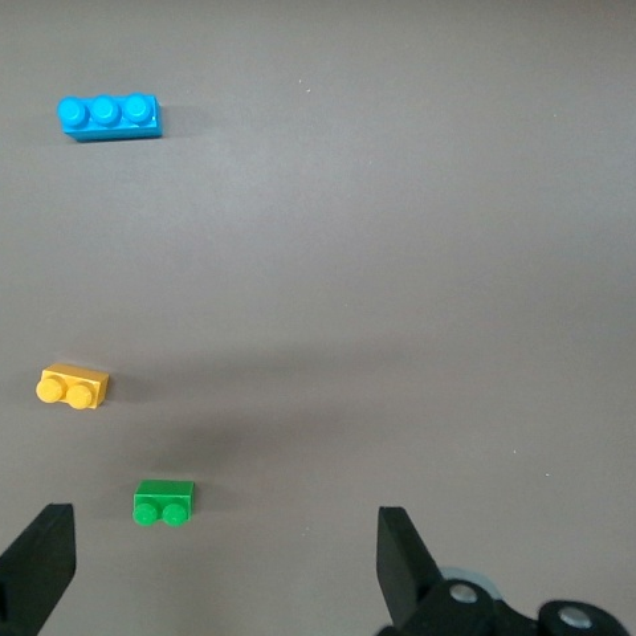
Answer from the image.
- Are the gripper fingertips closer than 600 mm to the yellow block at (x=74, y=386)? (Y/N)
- Y
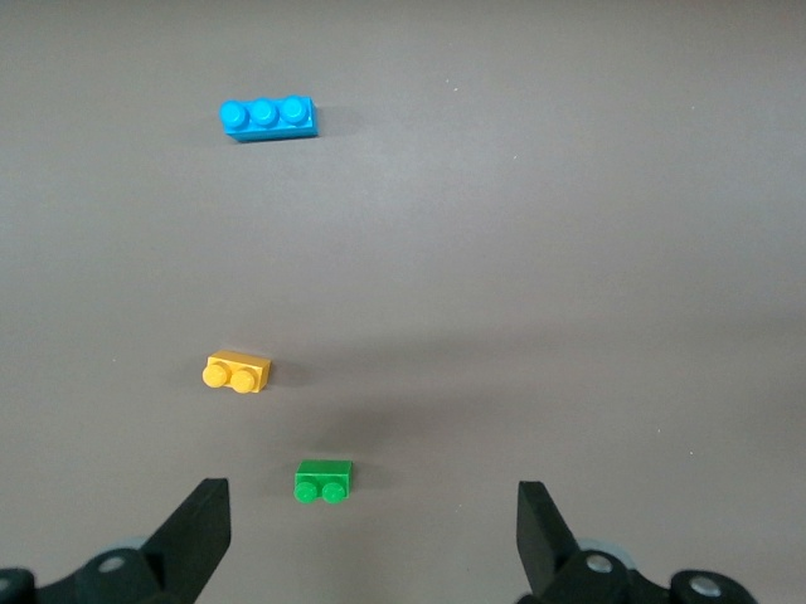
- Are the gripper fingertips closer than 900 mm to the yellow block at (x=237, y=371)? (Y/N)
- Y
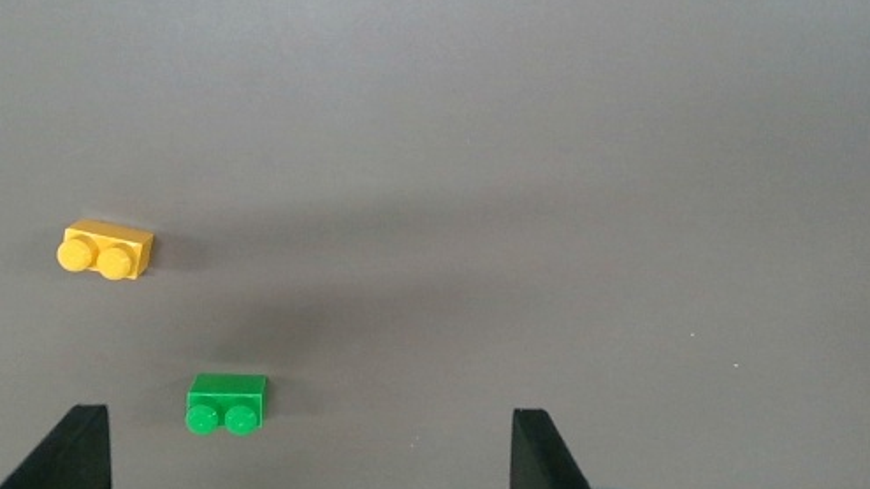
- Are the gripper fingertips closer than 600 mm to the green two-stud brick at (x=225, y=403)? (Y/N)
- Y
